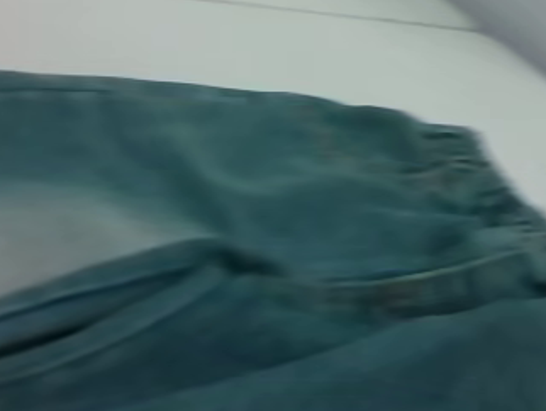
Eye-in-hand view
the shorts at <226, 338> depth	14.3 inches.
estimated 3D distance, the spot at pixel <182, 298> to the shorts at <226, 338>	0.9 inches.
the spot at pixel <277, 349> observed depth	15.0 inches.
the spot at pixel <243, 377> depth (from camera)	14.1 inches.
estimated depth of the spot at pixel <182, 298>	14.1 inches.
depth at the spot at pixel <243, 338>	14.6 inches.
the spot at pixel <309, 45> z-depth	27.8 inches.
